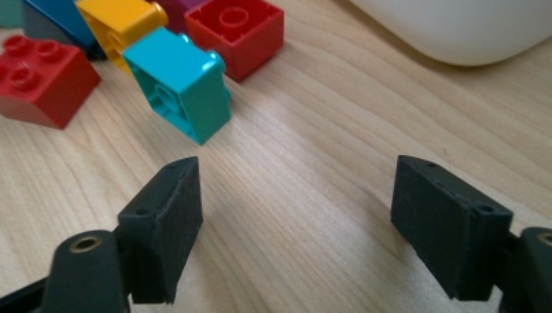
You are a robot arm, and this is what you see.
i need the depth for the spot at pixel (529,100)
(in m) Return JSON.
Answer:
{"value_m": 0.131}
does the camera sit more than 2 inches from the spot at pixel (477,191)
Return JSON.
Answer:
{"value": true}
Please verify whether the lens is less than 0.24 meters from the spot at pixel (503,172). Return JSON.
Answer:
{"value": true}
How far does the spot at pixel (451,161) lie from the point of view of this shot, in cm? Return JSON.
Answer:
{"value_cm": 11.6}
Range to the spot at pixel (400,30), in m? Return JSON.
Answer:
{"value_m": 0.137}
